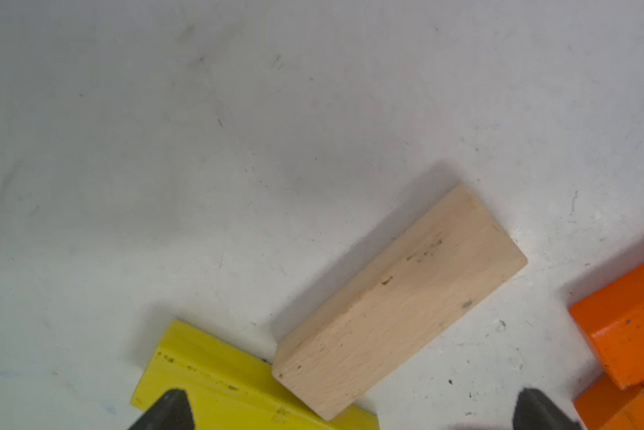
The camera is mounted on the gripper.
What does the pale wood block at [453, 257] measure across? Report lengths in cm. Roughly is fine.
Approximately 3 cm.
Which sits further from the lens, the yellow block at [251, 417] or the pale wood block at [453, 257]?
I think the yellow block.
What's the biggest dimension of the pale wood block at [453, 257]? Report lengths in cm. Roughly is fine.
About 9 cm.
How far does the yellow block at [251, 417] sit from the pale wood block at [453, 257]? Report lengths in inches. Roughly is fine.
Close to 4 in.
